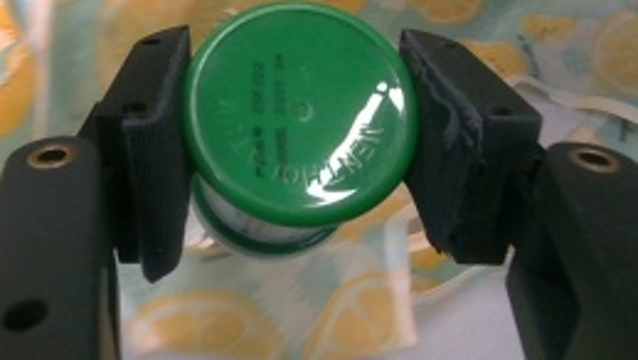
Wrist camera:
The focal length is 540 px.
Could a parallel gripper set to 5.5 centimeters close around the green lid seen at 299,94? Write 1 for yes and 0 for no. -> 1
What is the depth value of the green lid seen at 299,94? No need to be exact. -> I'd say 8 centimeters.
